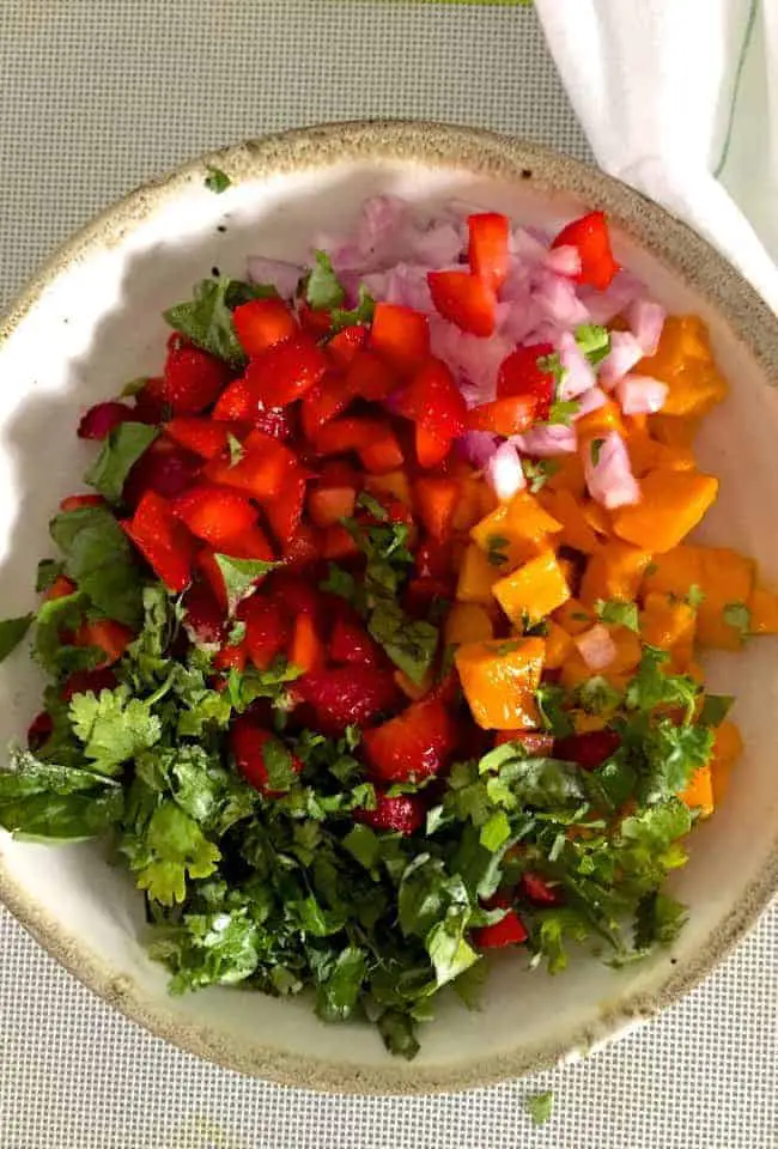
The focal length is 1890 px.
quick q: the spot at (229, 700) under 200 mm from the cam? no
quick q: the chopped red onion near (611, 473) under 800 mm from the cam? yes
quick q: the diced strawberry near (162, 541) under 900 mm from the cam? yes
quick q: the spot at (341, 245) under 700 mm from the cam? yes
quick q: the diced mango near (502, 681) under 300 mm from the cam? no
